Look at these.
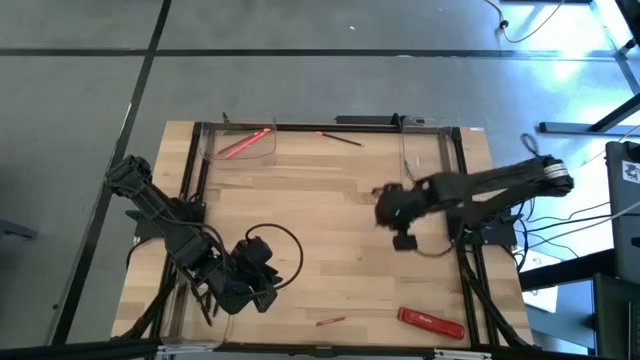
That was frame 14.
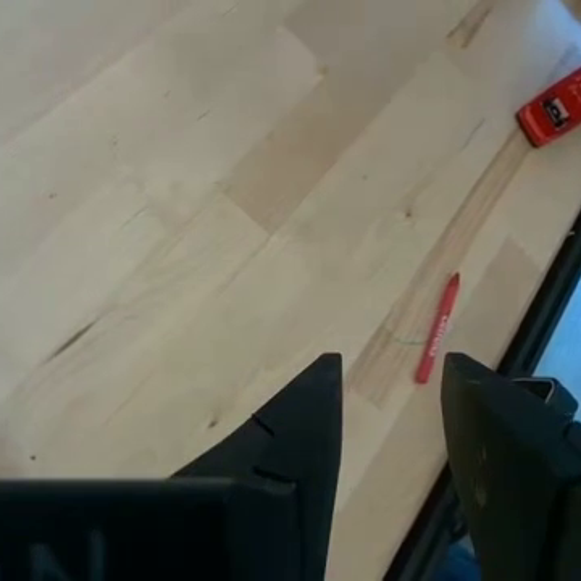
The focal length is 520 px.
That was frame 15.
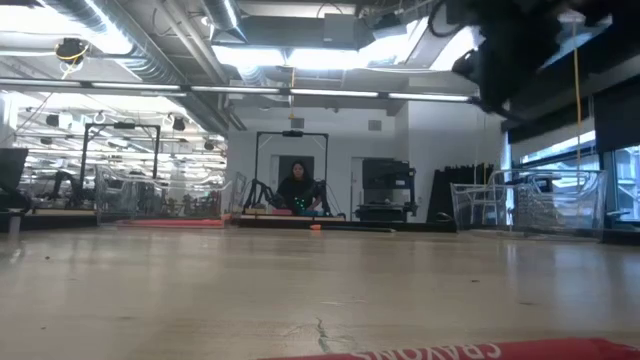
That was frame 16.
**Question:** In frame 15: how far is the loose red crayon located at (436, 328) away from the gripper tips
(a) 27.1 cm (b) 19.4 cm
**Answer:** a

